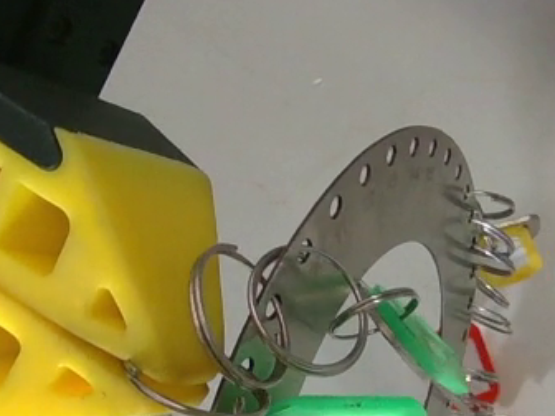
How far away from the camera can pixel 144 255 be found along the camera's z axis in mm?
91

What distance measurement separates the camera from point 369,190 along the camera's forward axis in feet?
0.431

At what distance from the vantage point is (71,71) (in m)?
0.144

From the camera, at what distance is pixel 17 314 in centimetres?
9.0

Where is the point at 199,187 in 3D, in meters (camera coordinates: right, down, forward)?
(-0.013, -0.003, 0.109)

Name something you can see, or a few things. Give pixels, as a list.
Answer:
- small rings [278, 311]

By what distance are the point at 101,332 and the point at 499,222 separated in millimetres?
237

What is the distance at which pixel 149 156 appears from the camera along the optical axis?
10.1cm

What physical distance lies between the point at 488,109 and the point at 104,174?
10.23 inches

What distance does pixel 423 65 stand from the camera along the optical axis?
0.341 meters

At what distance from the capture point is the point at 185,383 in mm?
91

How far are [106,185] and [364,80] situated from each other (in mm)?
283

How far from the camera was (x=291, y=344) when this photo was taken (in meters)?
0.115

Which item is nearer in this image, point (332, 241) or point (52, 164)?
point (52, 164)

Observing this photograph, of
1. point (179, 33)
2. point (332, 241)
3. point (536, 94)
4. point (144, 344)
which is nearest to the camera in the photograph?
point (144, 344)

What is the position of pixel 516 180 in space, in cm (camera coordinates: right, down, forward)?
(10.6, -1.2, 29.6)

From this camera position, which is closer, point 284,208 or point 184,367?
point 184,367

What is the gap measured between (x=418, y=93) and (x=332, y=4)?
8.9 centimetres
